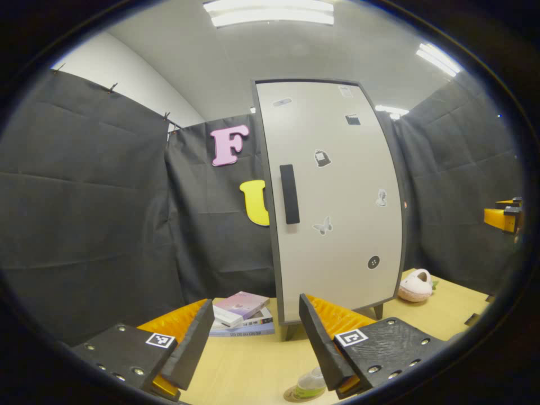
Query: What is the distance between the camera and the cabinet door at <336, 197> (cm)?
Result: The range from the camera to the cabinet door at <336, 197> is 43.1 centimetres.
Query: How far away does point <293, 300> sit from the point where this was shot (cm)?
Result: The range from the camera to point <293, 300> is 40.7 centimetres.
Query: If I'm looking through this camera, how far away is point <174, 149> (cm)?
Result: The camera is separated from point <174, 149> by 114.2 centimetres.
